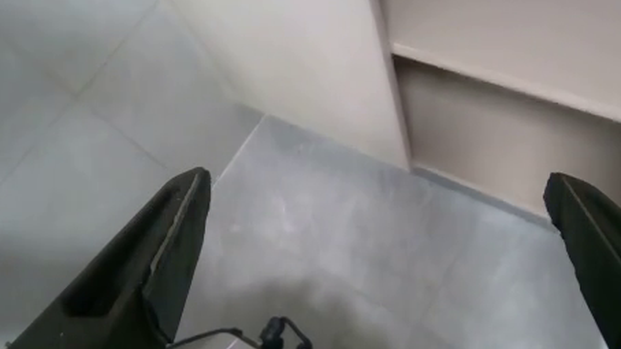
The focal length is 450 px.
How far is the spot at pixel column 489, row 152 from me, looking through this camera, in centimeters? Tell me briefly.
Roughly 74.5cm from the viewpoint.

From where the camera is, is the spot at pixel column 212, row 58 the more distant one compared to the spot at pixel column 364, row 41?
Yes.

Do you think the spot at pixel column 565, row 62 or the spot at pixel column 204, row 43 is closer to the camera? Tell me briefly.
Pretty sure it's the spot at pixel column 565, row 62.

Under 50cm from the camera, the spot at pixel column 415, row 125?
No.

What is the distance between the spot at pixel column 415, row 125 and the spot at pixel column 489, row 152, measured point to point, in centimeters? Tell me briefly.
They're about 14.1cm apart.

